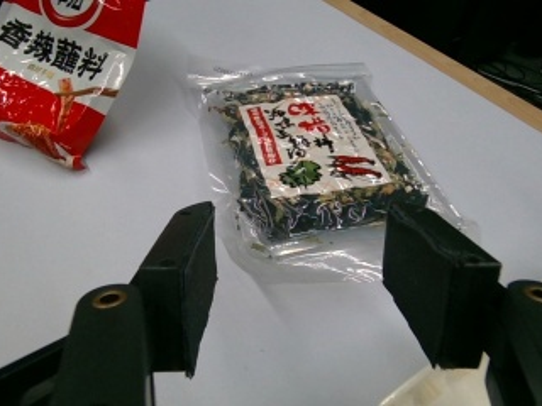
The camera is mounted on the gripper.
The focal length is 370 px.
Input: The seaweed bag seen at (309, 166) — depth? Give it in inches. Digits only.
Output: 11
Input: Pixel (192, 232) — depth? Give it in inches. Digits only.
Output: 3
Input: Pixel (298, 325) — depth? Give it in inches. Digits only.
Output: 9
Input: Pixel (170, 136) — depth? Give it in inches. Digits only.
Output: 13
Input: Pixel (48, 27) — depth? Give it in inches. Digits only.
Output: 12
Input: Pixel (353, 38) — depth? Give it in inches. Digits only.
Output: 18
